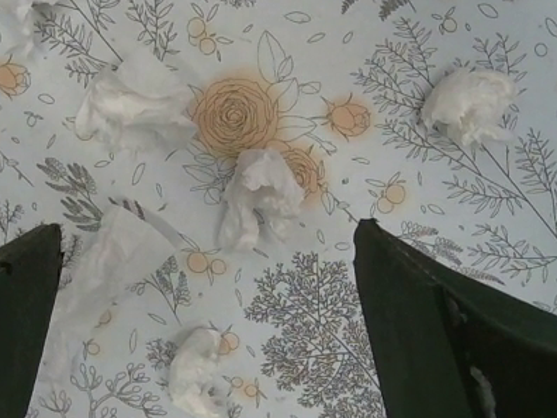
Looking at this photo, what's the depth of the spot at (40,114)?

I'd estimate 26.8 cm.

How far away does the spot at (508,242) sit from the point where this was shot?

That's 29.5 cm.

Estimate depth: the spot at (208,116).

Approximately 27.3 cm.

